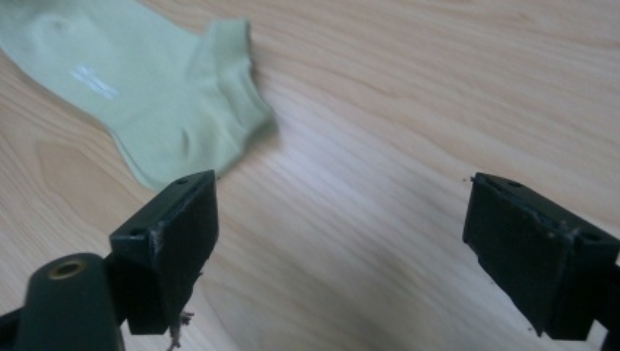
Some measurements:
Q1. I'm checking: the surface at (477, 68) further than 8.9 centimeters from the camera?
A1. Yes.

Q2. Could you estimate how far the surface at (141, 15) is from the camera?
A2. 20.6 centimeters or so.

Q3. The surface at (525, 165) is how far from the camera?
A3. It's about 14.7 centimeters away.

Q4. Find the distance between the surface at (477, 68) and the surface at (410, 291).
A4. Somewhere around 13.0 centimeters.

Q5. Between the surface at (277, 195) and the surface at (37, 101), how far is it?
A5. About 16.2 centimeters.

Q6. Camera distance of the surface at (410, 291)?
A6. Its depth is about 12.4 centimeters.

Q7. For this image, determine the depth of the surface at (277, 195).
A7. Estimated at 14.7 centimeters.

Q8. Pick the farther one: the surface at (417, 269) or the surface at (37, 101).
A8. The surface at (37, 101) is further away.

